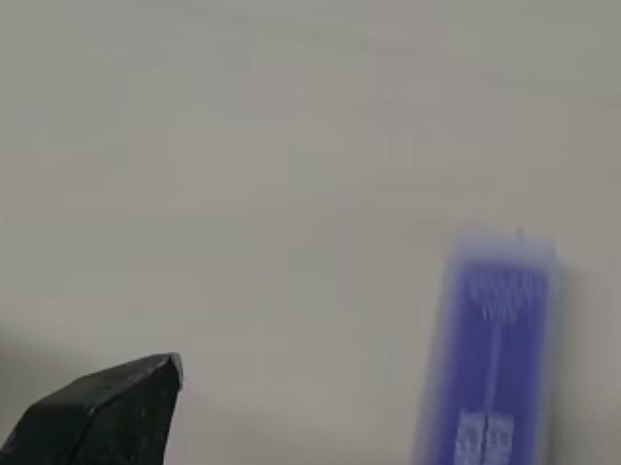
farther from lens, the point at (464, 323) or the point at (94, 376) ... point at (464, 323)
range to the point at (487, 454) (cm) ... 14
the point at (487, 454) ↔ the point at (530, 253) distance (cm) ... 5
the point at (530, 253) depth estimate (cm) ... 16
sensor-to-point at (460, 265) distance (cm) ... 16
